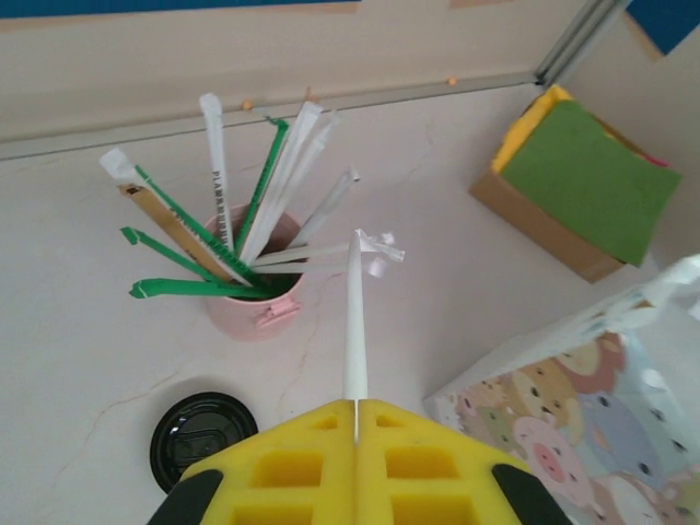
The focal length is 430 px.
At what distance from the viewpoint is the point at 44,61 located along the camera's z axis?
0.427 meters

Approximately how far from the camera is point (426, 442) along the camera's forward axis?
0.234ft

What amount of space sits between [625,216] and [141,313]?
586 millimetres

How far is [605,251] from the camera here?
514mm

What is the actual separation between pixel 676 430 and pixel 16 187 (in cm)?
58.7

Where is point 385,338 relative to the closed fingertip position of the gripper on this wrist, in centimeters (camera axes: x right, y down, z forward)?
(3.6, 4.8, 37.5)

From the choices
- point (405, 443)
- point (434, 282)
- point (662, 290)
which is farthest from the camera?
point (434, 282)

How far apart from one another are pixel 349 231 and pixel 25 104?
1.238 ft

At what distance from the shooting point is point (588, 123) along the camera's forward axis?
609mm

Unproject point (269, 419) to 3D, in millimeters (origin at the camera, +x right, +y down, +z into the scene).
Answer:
(-77, 150, 409)

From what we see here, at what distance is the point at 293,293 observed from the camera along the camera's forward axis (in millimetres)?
352

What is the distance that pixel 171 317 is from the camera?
42.8 cm

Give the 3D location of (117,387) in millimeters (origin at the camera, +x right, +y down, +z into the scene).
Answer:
(-214, 115, 391)

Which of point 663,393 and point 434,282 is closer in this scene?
point 663,393

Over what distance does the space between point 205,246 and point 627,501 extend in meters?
0.321

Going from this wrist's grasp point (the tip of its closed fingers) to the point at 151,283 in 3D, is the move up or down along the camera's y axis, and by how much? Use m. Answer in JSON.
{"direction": "up", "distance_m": 0.022}

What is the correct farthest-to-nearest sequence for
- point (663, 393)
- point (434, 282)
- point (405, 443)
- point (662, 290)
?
point (434, 282)
point (662, 290)
point (663, 393)
point (405, 443)

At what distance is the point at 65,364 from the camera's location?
1.279ft

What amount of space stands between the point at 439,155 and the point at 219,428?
43.7 centimetres

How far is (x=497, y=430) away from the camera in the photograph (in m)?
0.335

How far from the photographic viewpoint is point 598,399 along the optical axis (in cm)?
23.7

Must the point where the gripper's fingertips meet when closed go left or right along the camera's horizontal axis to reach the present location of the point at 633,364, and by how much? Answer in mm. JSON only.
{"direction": "right", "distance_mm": 140}

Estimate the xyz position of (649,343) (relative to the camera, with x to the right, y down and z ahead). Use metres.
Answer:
(0.149, 0.041, 0.212)

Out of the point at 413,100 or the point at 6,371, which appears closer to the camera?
the point at 6,371

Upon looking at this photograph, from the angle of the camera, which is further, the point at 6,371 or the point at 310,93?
the point at 310,93

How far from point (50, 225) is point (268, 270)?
0.246 m

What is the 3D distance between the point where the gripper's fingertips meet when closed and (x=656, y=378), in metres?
0.188
